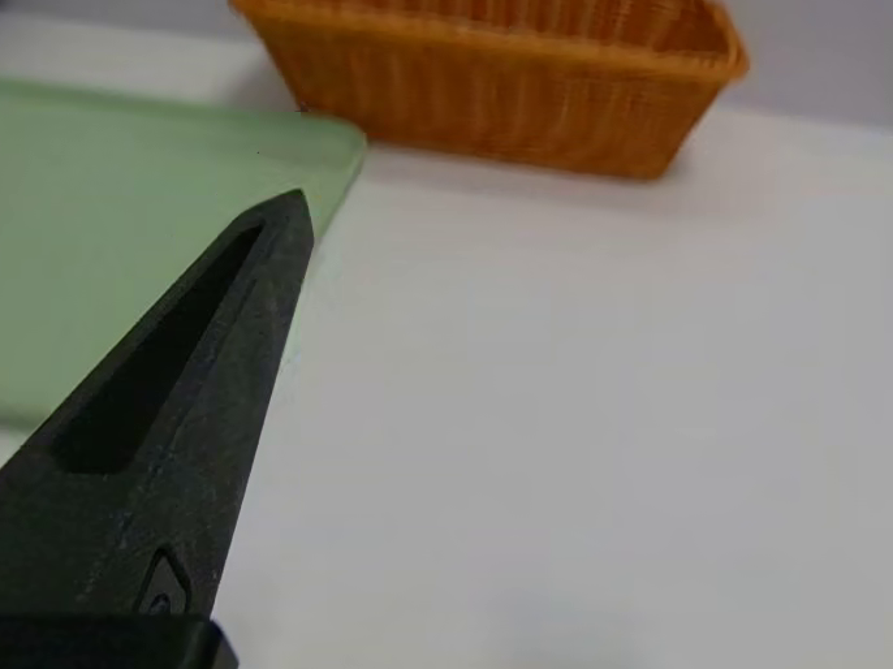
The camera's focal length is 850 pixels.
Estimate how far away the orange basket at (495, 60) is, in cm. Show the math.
True span ~ 25.3 cm
Edges: (253, 25), (718, 91)
Span in the image = sqrt((718 - 253)**2 + (91 - 25)**2) = 470 px
Distance = focal length * true span / span in the image = 850 * 25.3 / 470 = 45.8 cm
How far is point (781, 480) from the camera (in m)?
0.30
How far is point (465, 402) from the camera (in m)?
0.32
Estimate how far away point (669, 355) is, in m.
0.36
